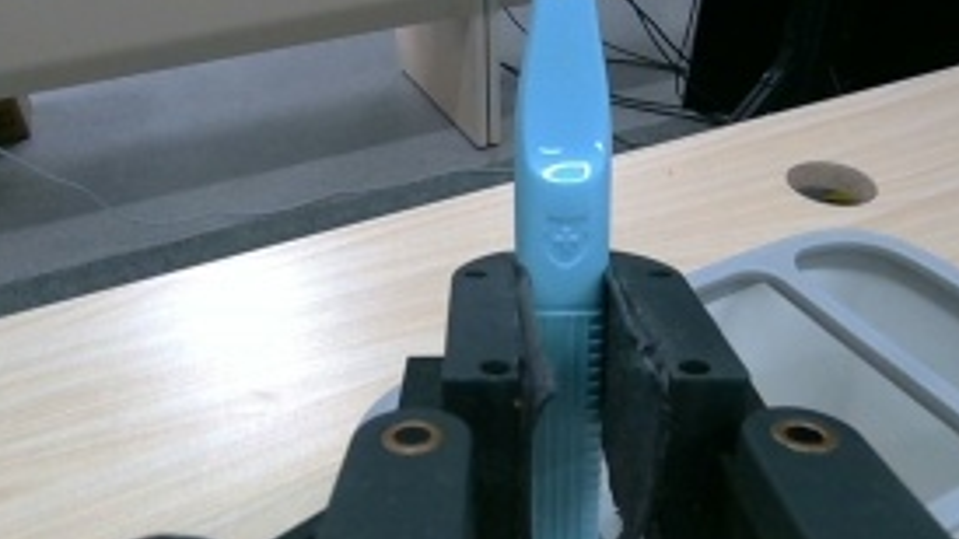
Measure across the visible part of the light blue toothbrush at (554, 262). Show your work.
True span ≈ 1.0 cm
Opposite edges: (523, 262), (607, 262)
Span in the image = 607 - 523 = 84 px
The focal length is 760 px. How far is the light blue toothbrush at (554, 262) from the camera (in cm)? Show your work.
Depth = focal length * true span / span in the image = 760 * 1.0 / 84 = 9.0 cm
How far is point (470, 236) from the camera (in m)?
0.40
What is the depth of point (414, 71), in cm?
210.9
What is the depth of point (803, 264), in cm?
19.7
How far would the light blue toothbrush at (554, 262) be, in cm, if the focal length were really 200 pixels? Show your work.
Depth = focal length * true span / span in the image = 200 * 1.0 / 84 = 2.4 cm
